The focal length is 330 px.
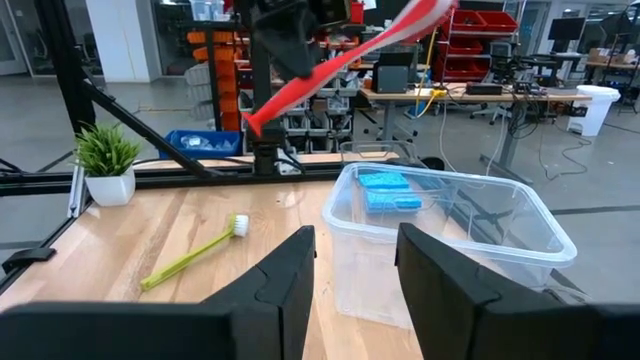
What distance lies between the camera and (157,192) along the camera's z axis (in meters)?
0.710

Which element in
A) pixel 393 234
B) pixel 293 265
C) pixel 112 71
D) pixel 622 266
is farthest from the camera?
pixel 112 71

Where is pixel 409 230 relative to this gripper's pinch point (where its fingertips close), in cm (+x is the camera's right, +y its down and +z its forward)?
(1.7, -0.3, -0.9)

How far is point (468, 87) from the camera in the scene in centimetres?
251.4

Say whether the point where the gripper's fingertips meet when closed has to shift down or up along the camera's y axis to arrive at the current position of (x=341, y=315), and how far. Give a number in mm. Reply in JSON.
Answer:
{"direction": "down", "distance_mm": 153}

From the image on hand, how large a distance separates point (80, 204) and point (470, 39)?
517.9 centimetres

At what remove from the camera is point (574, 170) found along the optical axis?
309.6cm

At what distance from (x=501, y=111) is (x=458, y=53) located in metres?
1.012

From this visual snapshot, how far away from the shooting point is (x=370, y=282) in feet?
1.249

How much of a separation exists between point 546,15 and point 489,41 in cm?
106.4

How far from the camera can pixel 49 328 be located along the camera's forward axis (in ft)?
0.116

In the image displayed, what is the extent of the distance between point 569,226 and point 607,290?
649 millimetres

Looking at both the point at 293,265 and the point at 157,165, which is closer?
the point at 293,265

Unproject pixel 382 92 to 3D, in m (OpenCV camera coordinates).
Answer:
(0.440, -0.647, 2.342)

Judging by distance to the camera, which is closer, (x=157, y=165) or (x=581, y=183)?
(x=157, y=165)

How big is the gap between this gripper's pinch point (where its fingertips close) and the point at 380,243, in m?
0.248

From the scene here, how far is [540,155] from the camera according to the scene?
3.476m

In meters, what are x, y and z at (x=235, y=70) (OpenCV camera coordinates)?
(-0.632, -0.815, 2.362)

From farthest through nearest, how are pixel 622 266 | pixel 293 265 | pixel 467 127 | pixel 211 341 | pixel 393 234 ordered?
pixel 467 127, pixel 622 266, pixel 393 234, pixel 293 265, pixel 211 341

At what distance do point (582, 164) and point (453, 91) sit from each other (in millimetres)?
1903

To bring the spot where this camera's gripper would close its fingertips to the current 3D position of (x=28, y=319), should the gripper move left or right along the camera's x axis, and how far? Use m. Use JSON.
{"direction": "left", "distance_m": 0.043}

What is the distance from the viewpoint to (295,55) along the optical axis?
321 millimetres

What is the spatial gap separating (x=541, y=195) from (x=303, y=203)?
2.683 metres

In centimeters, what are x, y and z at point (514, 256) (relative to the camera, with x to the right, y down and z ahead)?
(17.9, 6.9, 29.9)

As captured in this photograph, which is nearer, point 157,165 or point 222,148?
point 157,165

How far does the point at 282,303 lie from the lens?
60 mm

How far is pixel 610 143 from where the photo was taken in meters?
3.881
